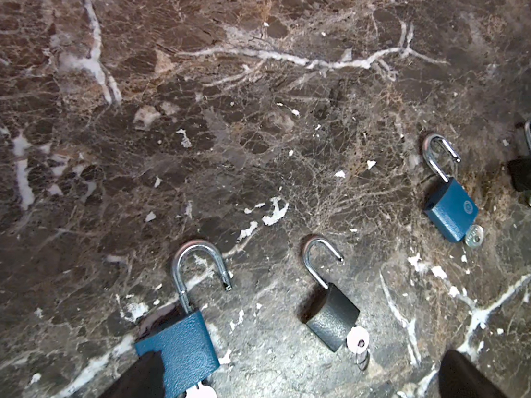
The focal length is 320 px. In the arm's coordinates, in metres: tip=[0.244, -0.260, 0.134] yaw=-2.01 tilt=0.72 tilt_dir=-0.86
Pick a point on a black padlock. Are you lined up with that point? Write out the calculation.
Black padlock: pixel (332, 322)
Spot straight below the gripper: (231, 303)
Gap right in the image ≈ 0.065 m
Gap up in the image ≈ -0.013 m
Image right, in the arm's axes = (cos(yaw), sin(yaw)) = (cos(-2.01), sin(-2.01)) = (-0.425, -0.905)
Image up, in the arm's axes = (-sin(yaw), cos(yaw)) = (0.905, -0.425)
Move = gap right * image right + gap up * image up = 0.065 * (-0.425, -0.905) + (-0.013) * (0.905, -0.425) = (-0.039, -0.053) m
Target = tip + move = (0.244, -0.260) + (-0.039, -0.053) = (0.205, -0.313) m
Distance to move = sqrt((-0.039)^2 + (-0.053)^2) = 0.066 m
Lined up (within 0.02 m)? 0.066 >= 0.02, so no
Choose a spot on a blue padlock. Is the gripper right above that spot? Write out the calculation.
Blue padlock: pixel (178, 350)
Spot straight below the gripper: (231, 303)
Gap right in the image ≈ -0.030 m
Gap up in the image ≈ -0.020 m
Image right, in the arm's axes = (cos(yaw), sin(yaw)) = (cos(-2.01), sin(-2.01)) = (-0.425, -0.905)
Image up, in the arm's axes = (-sin(yaw), cos(yaw)) = (0.905, -0.425)
Move = gap right * image right + gap up * image up = -0.030 * (-0.425, -0.905) + (-0.020) * (0.905, -0.425) = (-0.005, 0.036) m
Target = tip + move = (0.244, -0.260) + (-0.005, 0.036) = (0.239, -0.224) m
Distance to move = sqrt((-0.005)^2 + 0.036^2) = 0.036 m
Lined up (within 0.02 m)? 0.036 >= 0.02, so no
